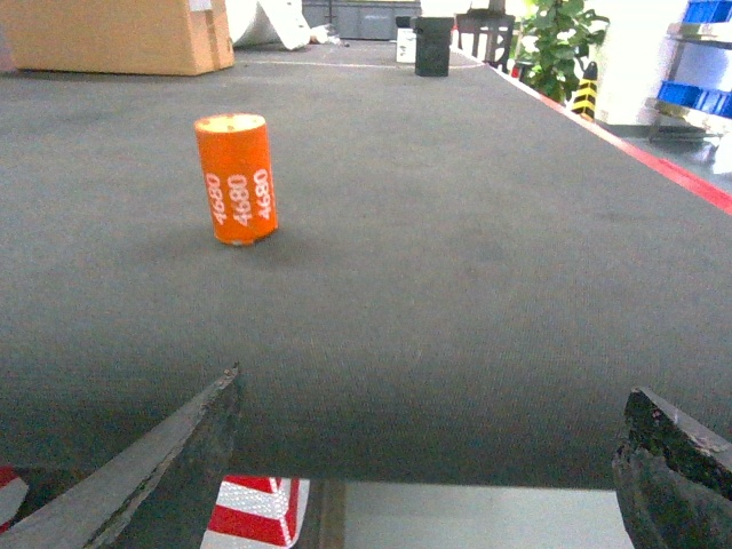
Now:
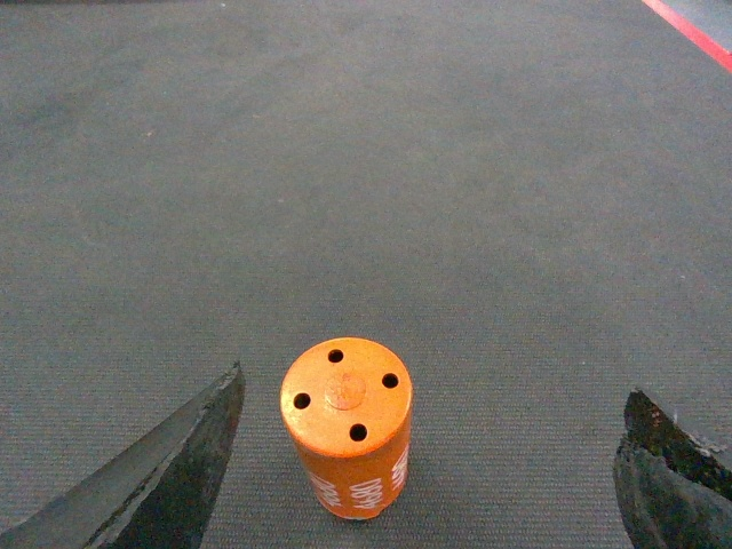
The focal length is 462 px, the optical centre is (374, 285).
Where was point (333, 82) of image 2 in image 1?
[289, 114]
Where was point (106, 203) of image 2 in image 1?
[111, 150]
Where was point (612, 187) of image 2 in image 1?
[464, 153]
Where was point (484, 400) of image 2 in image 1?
[336, 213]
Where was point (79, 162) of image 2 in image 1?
[96, 136]
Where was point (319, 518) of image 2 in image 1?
[216, 243]
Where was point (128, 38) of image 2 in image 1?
[145, 94]
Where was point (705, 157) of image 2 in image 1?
[535, 146]
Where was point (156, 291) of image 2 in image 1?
[137, 177]
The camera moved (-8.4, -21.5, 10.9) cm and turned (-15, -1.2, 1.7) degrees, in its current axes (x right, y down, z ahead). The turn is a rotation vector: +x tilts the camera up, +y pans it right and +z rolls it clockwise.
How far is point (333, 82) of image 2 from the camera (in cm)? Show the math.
Match in image 1: (289, 114)
Lens distortion: small
With the camera's turn undone = (289, 114) rotated by (15, 1.2, -1.7) degrees = (280, -38)
Disparity in y = -38 − 82 = -120 px
Pixels from centre = -38 − 285 = -323 px
Depth = (focal length × move down − pixels from centre × move ahead) ÷ disparity = (462 × (-21.5) − (-323) × 10.9) ÷ (-120) = (-9933 − (-3520.7)) ÷ (-120) = -6412.3 ÷ (-120) = 53.4 cm
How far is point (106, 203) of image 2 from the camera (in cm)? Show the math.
Match in image 1: (111, 150)
Lens distortion: small
With the camera's turn undone = (111, 150) rotated by (15, 1.2, -1.7) degrees = (87, 16)
Disparity in y = 16 − 203 = -187 px
Pixels from centre = 16 − 285 = -269 px
Depth = (focal length × move down − pixels from centre × move ahead) ÷ disparity = (462 × (-21.5) − (-269) × 10.9) ÷ (-187) = (-9933 − (-2932.1)) ÷ (-187) = -7000.9 ÷ (-187) = 37.4 cm
